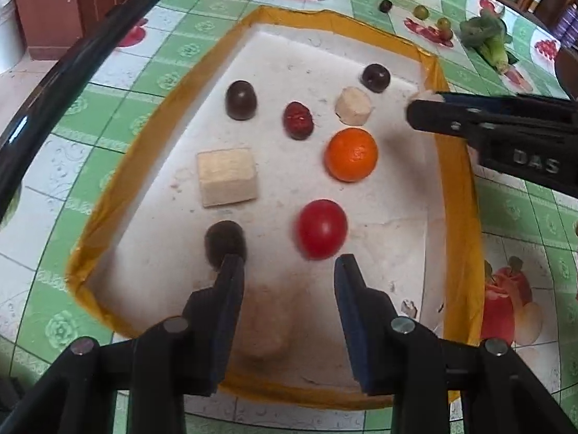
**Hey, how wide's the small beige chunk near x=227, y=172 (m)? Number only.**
0.031

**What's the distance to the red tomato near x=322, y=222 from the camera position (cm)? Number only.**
16.6

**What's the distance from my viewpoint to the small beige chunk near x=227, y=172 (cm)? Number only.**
16.7

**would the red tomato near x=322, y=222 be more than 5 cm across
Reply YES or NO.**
NO

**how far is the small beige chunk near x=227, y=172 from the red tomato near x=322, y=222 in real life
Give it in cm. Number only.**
5.6

